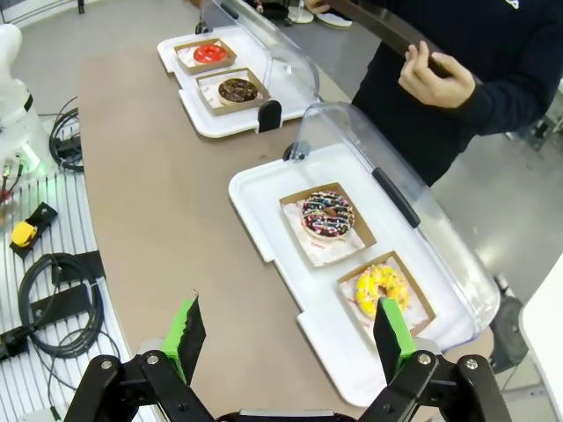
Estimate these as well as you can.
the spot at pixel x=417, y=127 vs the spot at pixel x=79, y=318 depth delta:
0.186 metres
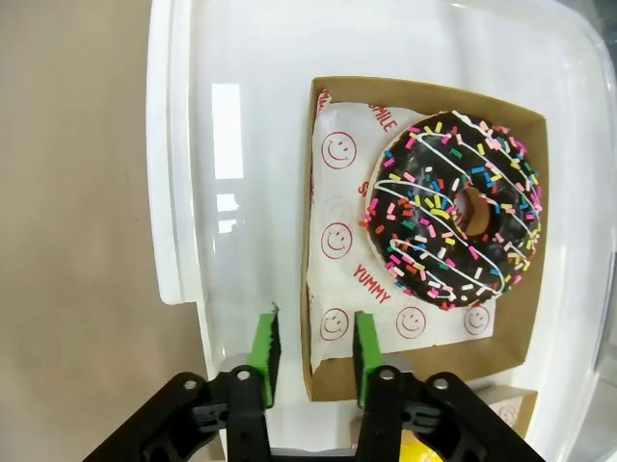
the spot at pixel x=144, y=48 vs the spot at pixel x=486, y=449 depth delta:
0.080 metres
